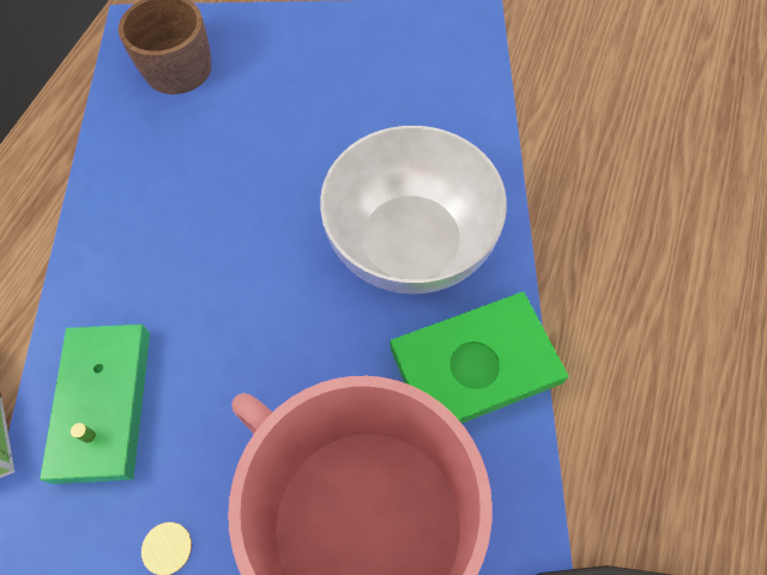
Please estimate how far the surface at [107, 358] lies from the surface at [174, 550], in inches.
4

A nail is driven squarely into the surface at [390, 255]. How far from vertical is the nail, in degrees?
0

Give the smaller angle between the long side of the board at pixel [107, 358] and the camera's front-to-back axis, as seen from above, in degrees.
1

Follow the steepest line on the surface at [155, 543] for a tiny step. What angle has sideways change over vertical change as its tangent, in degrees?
90

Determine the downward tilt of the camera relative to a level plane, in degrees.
64

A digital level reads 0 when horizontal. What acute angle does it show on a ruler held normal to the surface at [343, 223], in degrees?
37

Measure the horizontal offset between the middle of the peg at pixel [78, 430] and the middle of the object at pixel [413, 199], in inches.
8

